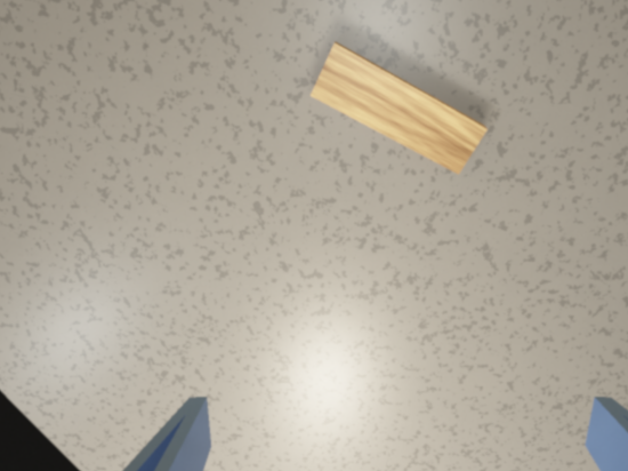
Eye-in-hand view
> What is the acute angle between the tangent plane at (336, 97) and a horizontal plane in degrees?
Approx. 0°.
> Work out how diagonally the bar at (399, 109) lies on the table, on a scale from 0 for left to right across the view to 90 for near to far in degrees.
Approx. 25°.
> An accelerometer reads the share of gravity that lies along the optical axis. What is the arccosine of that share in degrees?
Approx. 26°.
